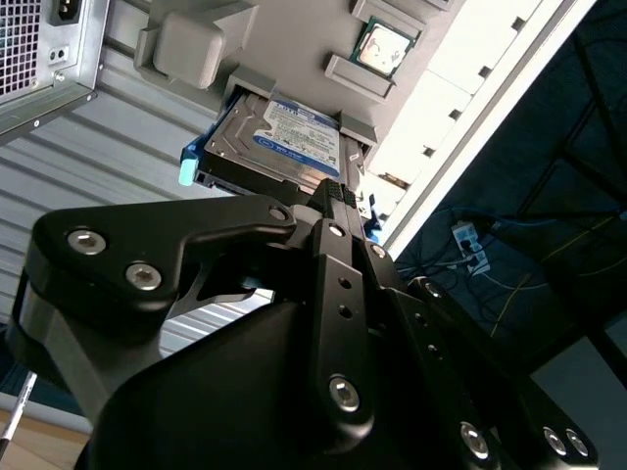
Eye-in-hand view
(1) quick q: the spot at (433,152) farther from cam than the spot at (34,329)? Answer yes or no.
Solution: Yes
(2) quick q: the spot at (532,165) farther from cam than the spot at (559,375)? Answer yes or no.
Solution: No
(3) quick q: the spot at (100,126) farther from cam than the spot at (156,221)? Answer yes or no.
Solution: Yes
